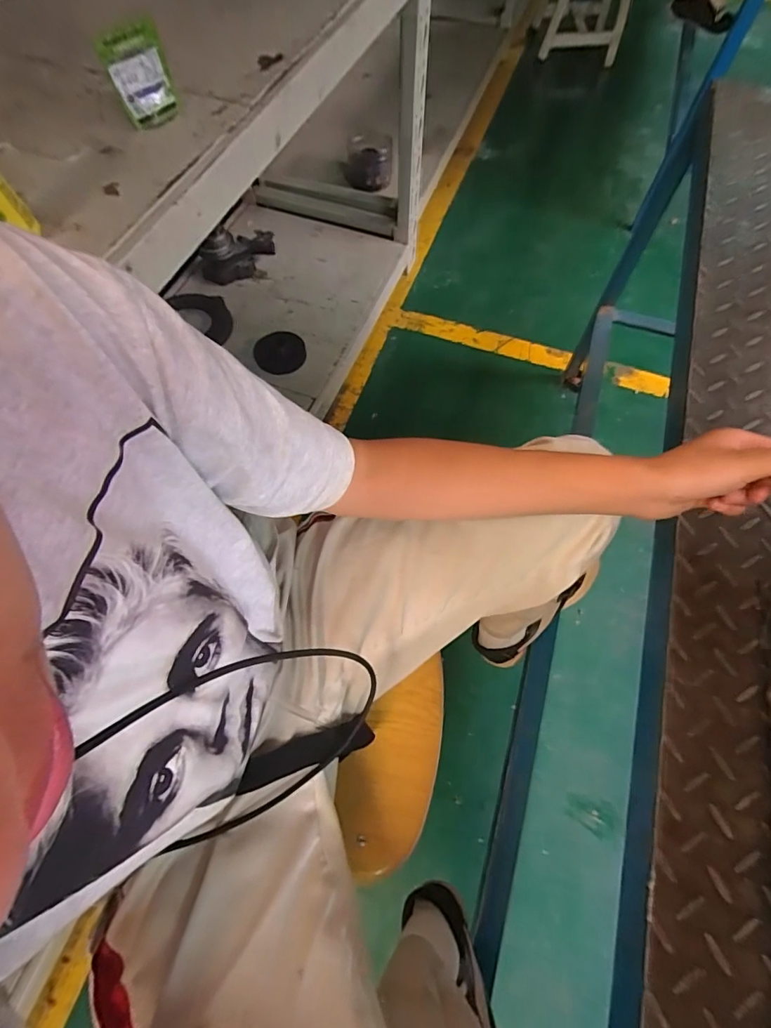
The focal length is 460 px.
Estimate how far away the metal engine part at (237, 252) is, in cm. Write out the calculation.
Opposite edges: (197, 254), (274, 254)
Physical size ≈ 22.7 cm
Size in the image = 274 - 197 = 77 px
Depth = focal length * physical size / size in the image = 460 * 22.7 / 77 = 135.6 cm
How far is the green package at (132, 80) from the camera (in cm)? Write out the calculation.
Opposite edges: (121, 26), (154, 127)
Physical size ≈ 13.5 cm
Size in the image = sqrt((154 - 121)^2 + (127 - 26)^2) = 106 px
Depth = focal length * physical size / size in the image = 460 * 13.5 / 106 = 58.6 cm
